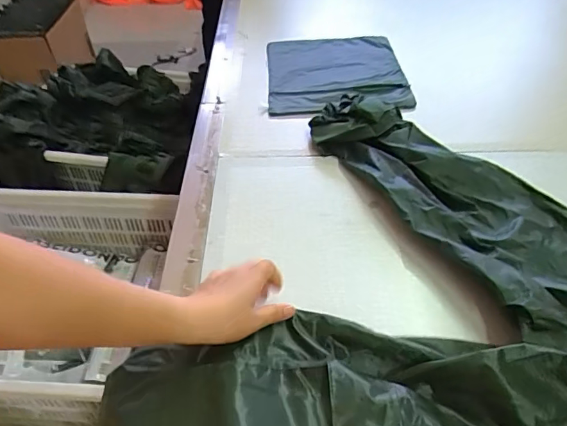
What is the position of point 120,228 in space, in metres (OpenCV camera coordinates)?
(-0.471, 0.043, 1.349)

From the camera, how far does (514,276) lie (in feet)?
1.64

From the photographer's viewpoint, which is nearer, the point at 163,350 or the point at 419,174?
the point at 163,350

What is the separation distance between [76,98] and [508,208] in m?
1.55

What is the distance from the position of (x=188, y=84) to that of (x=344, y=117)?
1136 millimetres

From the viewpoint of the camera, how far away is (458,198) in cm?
65.5

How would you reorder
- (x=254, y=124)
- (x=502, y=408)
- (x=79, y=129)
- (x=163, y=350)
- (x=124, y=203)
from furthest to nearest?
(x=79, y=129) > (x=124, y=203) > (x=254, y=124) > (x=163, y=350) > (x=502, y=408)

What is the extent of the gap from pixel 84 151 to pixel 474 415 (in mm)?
1334

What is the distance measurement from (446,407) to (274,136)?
502mm

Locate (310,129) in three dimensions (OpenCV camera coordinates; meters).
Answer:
(0.046, -0.139, 0.781)

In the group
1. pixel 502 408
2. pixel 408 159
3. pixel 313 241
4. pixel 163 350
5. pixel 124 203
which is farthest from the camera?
pixel 124 203

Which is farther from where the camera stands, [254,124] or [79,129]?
[79,129]

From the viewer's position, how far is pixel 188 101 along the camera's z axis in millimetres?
1759

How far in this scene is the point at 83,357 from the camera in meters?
1.14

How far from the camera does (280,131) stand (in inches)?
31.75

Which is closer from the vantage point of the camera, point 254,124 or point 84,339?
point 84,339

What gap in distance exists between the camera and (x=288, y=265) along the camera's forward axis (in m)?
0.60

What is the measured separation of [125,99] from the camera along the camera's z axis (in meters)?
1.73

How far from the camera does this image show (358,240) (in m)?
0.63

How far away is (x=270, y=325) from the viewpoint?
487 mm

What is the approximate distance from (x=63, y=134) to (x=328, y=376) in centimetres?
138.9

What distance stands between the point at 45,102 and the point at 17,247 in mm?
1431

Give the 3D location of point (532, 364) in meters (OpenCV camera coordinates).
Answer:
(0.240, 0.145, 0.450)
